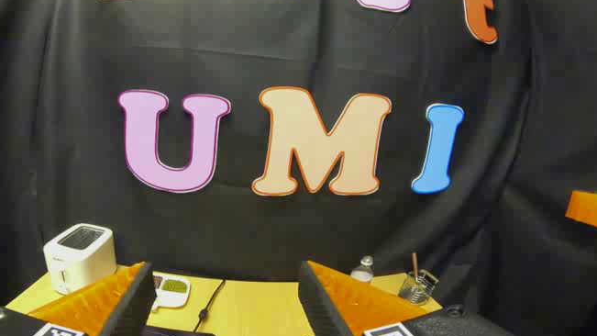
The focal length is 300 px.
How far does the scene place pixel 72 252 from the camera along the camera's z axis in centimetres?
47.8

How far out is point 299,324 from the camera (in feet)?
2.071

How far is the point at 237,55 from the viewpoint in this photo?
645 mm

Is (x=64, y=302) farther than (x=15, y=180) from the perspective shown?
No

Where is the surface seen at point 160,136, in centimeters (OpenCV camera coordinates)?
(-33.6, -8.4, 65.3)

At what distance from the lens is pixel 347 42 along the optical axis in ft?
2.240

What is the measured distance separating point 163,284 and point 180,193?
289 mm

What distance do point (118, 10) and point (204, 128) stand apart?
0.458m

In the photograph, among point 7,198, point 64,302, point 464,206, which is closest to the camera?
point 64,302

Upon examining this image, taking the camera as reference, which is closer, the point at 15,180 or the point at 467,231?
the point at 15,180

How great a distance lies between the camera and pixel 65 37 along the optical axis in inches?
22.02

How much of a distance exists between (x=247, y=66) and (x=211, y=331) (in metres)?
0.712

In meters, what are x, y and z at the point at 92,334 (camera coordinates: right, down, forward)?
(-0.064, 0.070, 0.067)

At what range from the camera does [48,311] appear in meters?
0.070

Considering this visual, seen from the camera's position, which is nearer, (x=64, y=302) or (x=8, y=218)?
(x=64, y=302)

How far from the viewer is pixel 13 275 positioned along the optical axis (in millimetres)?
510

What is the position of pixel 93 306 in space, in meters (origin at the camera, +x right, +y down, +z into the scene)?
(-0.077, 0.069, 0.086)

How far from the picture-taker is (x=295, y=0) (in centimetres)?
65.1

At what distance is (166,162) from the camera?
26.36 inches

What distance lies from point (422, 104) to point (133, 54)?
0.775m

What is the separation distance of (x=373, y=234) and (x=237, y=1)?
2.623 feet

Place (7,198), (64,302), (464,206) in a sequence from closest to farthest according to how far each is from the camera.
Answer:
(64,302) < (7,198) < (464,206)

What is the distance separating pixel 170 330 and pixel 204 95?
24.09 inches
